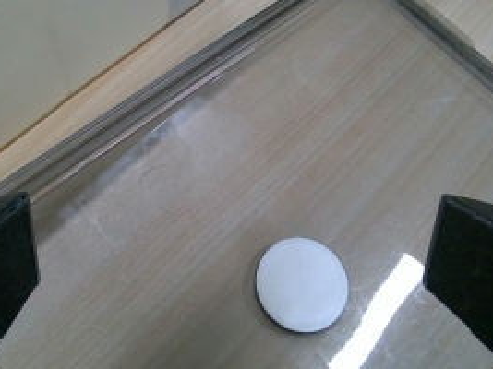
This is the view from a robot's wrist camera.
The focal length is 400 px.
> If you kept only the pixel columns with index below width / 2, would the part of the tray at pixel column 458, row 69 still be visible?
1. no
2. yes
1.
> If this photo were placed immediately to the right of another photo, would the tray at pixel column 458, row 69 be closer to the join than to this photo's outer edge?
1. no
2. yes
1.
